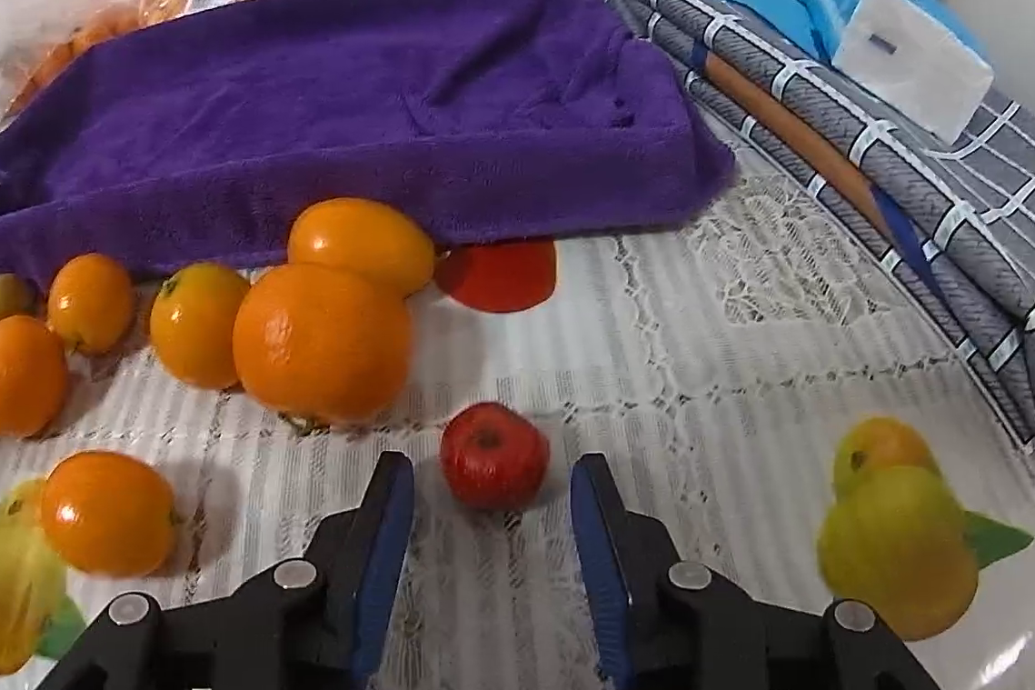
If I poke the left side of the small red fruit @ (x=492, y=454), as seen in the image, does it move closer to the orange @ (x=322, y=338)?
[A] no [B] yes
[A] no
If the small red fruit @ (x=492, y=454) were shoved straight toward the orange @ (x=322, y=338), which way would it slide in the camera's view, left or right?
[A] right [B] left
[B] left
